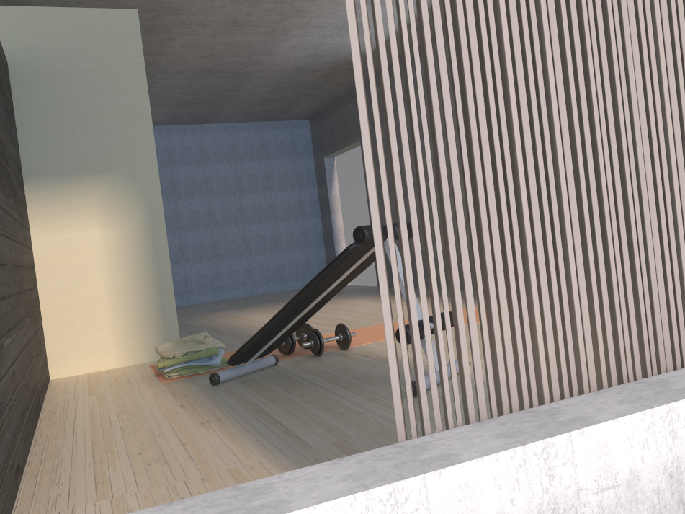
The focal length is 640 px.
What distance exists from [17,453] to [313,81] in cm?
668

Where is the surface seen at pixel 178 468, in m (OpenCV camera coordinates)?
(-0.55, 0.71, 2.14)

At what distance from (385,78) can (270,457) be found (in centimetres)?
135

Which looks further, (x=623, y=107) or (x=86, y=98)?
(x=86, y=98)

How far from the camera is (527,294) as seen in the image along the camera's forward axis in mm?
1526

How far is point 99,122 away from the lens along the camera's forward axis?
4.47 meters

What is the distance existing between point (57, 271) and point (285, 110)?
19.6 feet

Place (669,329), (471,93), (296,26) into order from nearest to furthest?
(471,93) < (669,329) < (296,26)

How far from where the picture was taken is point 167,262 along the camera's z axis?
461cm

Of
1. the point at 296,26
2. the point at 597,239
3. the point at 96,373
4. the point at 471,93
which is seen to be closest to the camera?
the point at 471,93

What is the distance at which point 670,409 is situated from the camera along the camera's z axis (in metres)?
1.37

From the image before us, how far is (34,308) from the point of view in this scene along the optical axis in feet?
12.5

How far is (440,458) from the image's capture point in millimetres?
1206

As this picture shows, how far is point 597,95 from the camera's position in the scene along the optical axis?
62.4 inches

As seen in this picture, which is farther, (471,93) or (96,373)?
(96,373)

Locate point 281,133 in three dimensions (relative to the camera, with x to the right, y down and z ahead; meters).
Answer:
(-1.00, -2.02, 10.46)

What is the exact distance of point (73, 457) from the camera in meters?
2.42

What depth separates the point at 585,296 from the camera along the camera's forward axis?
1550 mm

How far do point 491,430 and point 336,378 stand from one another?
197cm

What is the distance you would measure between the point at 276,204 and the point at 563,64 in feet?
29.5

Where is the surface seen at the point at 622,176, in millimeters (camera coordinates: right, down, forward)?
(716, -204, 1631)

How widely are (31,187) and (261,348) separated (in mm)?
2063
